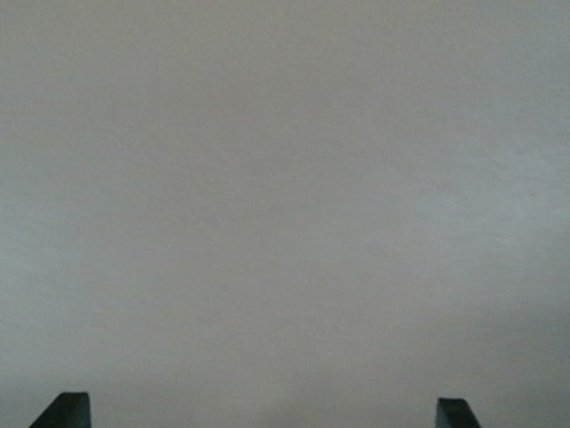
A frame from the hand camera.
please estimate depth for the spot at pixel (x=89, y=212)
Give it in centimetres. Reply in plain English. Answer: The depth of the spot at pixel (x=89, y=212) is 28.9 cm.
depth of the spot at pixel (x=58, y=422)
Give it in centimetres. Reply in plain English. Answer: The photo places the spot at pixel (x=58, y=422) at a depth of 13.4 cm.
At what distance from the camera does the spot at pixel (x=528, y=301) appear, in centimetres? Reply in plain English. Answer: Measured from the camera, the spot at pixel (x=528, y=301) is 28.2 cm away.
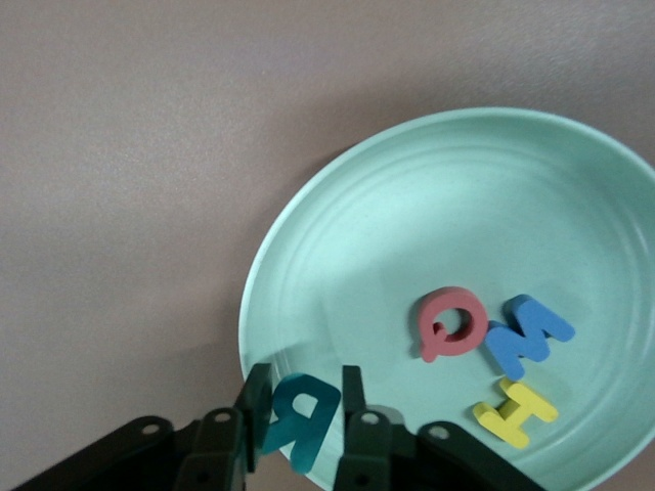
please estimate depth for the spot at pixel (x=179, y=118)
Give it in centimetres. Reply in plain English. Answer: The depth of the spot at pixel (x=179, y=118) is 17.4 cm.
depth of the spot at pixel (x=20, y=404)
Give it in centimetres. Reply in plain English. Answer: The photo places the spot at pixel (x=20, y=404) at a depth of 21.4 cm.
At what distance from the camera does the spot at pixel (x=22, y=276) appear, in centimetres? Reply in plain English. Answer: Measured from the camera, the spot at pixel (x=22, y=276) is 19.5 cm away.
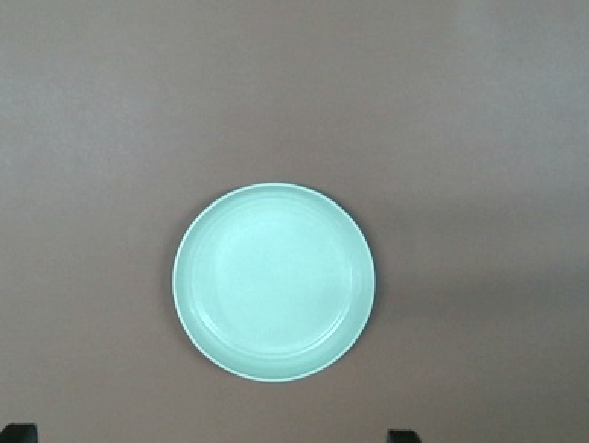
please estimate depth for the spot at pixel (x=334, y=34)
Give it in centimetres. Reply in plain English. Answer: The depth of the spot at pixel (x=334, y=34) is 59.1 cm.
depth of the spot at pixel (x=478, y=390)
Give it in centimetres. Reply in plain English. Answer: The photo places the spot at pixel (x=478, y=390) at a depth of 63.7 cm.
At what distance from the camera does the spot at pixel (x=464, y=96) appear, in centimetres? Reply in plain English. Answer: Measured from the camera, the spot at pixel (x=464, y=96) is 60.6 cm away.
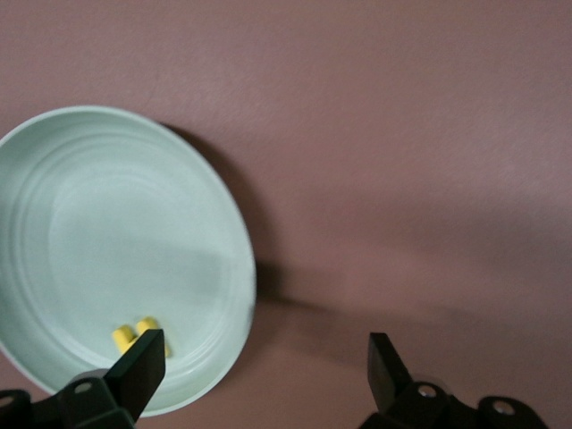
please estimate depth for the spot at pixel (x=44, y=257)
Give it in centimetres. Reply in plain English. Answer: The depth of the spot at pixel (x=44, y=257) is 24.3 cm.
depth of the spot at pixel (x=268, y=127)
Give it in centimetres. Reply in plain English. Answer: The photo places the spot at pixel (x=268, y=127) at a depth of 20.9 cm.
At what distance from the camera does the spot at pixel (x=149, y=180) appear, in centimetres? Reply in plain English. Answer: Measured from the camera, the spot at pixel (x=149, y=180) is 22.1 cm away.
